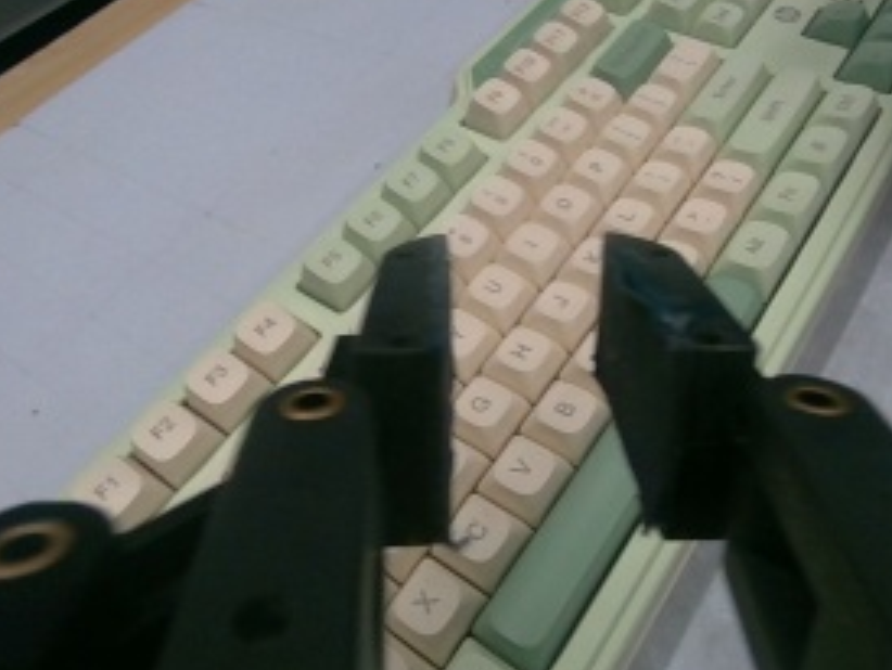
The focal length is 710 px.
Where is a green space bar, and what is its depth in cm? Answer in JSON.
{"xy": [525, 626], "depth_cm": 15.0}
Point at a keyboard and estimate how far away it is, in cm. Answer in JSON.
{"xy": [691, 105], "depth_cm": 24.2}
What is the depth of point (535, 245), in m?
0.21
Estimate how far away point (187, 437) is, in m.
0.18
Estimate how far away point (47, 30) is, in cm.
145.2
